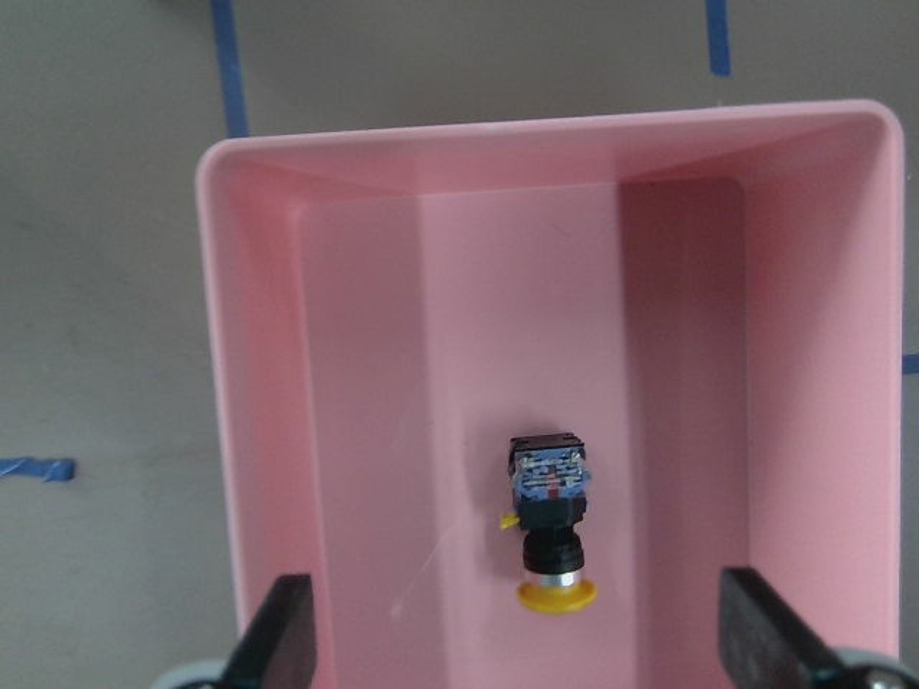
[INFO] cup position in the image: no cup visible
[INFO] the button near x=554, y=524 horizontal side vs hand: right
